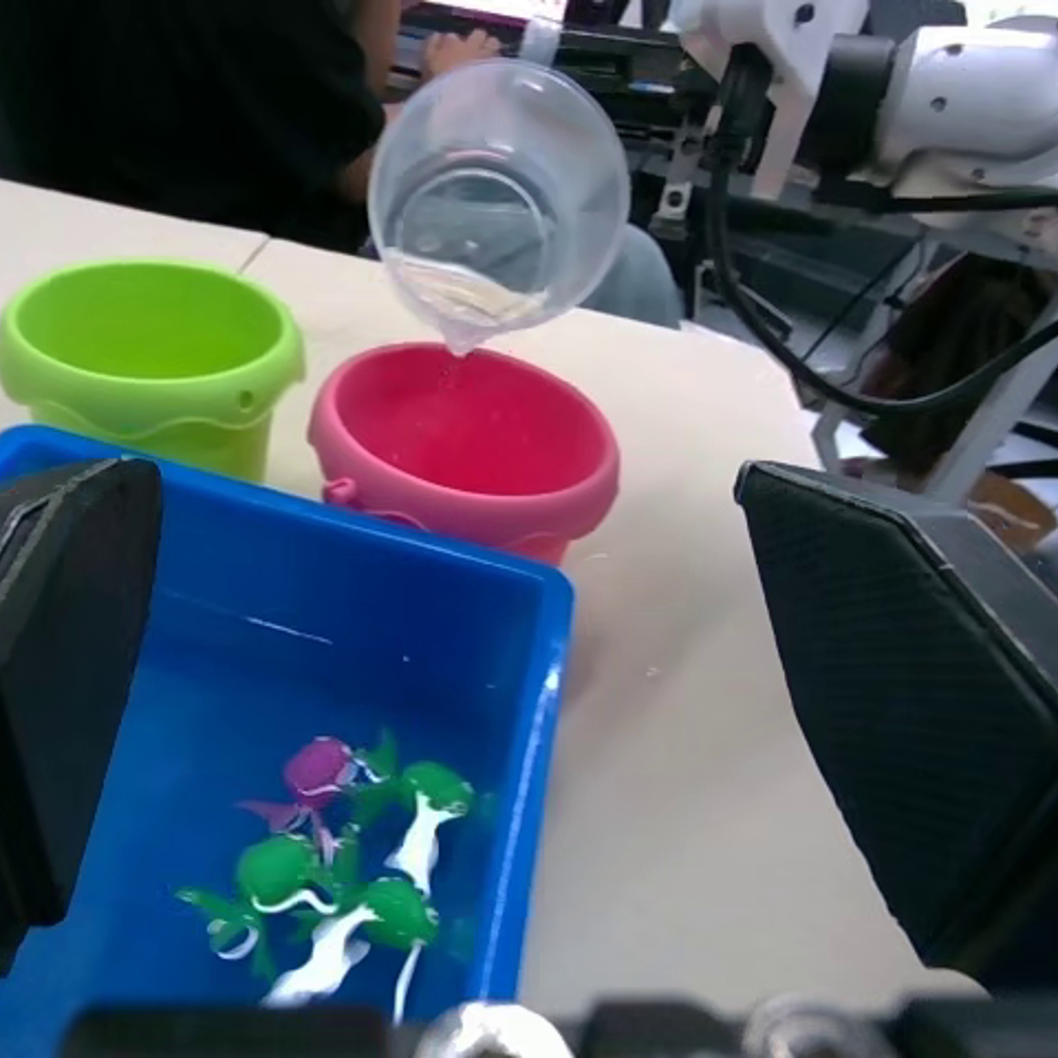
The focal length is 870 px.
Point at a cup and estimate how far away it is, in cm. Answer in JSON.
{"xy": [497, 197], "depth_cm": 33.4}
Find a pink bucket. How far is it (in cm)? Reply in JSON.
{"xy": [468, 441], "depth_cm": 37.8}
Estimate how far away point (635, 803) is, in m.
0.303
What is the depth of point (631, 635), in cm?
38.1
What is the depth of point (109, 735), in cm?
8.2
